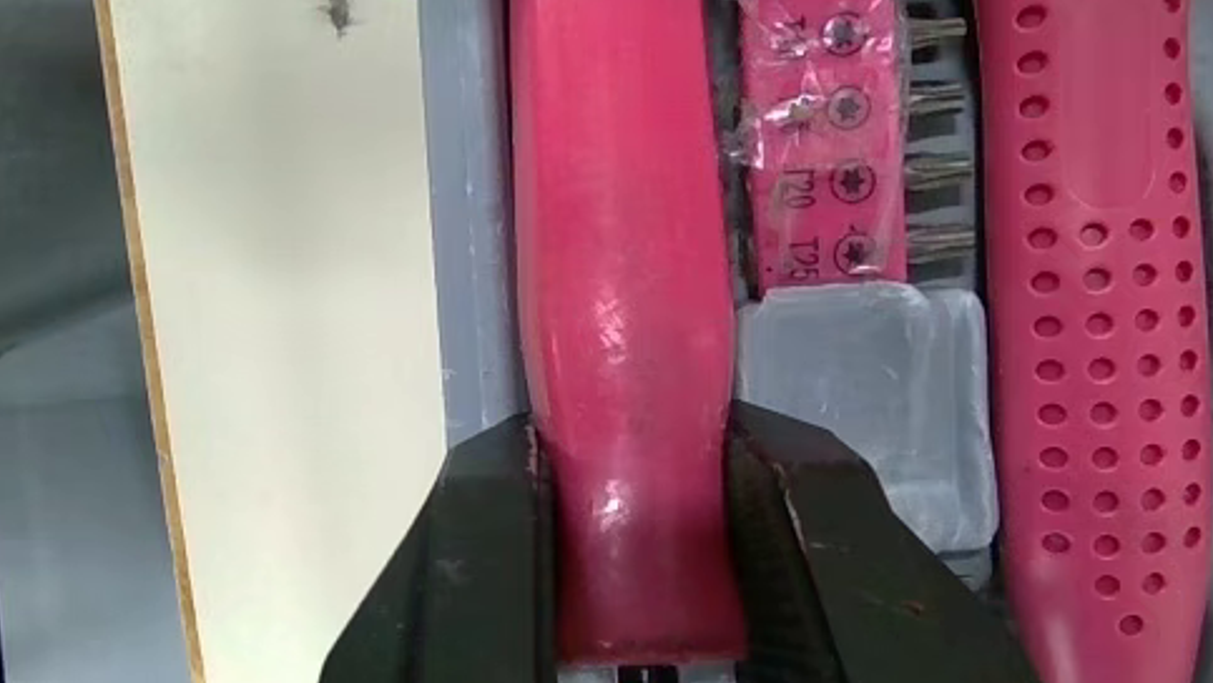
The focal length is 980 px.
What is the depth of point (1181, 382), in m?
0.095
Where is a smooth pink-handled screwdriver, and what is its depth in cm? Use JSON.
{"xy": [616, 332], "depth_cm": 8.9}
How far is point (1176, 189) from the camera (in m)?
0.095
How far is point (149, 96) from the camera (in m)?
0.127
